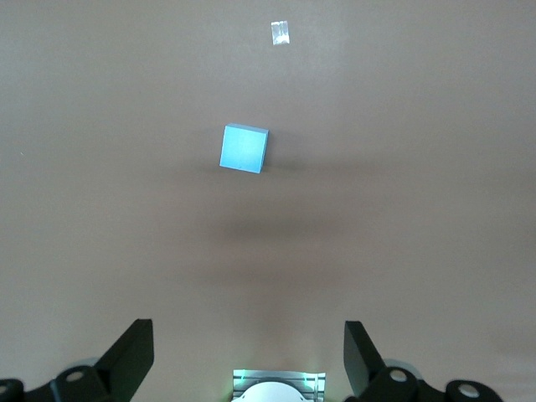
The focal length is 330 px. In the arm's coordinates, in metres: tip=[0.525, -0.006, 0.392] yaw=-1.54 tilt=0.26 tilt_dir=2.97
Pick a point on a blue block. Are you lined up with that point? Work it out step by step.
Blue block: pixel (244, 141)
Spot straight below the gripper: (276, 160)
Offset right in the image: about -0.043 m
Offset up in the image: about 0.040 m
Image right, in the arm's axes = (cos(yaw), sin(yaw)) = (cos(-1.54), sin(-1.54)) = (0.031, -1.000)
Image up, in the arm's axes = (-sin(yaw), cos(yaw)) = (1.000, 0.031)
Move = offset right * image right + offset up * image up = -0.043 * (0.031, -1.000) + 0.040 * (1.000, 0.031) = (0.039, 0.044) m
Target = tip + move = (0.525, -0.006) + (0.039, 0.044) = (0.564, 0.038) m
Distance to move = sqrt(0.039^2 + 0.044^2) = 0.059 m
Lined up (within 0.02 m)? 0.059 >= 0.02, so no
